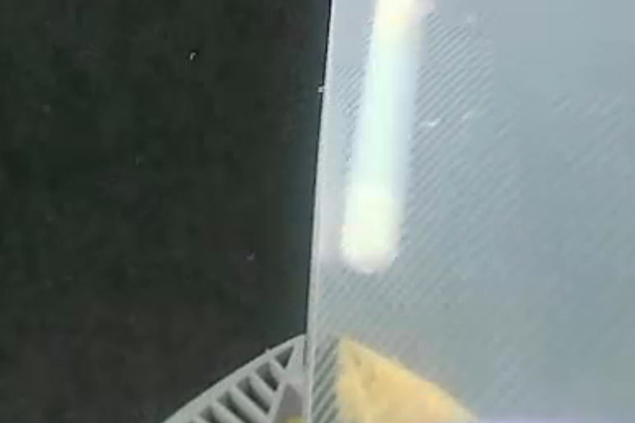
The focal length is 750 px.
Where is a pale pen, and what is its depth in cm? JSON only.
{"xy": [384, 86], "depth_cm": 18.8}
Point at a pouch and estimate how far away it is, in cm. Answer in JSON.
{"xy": [579, 185], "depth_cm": 18.6}
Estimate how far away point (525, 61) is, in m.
0.190
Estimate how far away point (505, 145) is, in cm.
18.8
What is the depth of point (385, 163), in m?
0.185
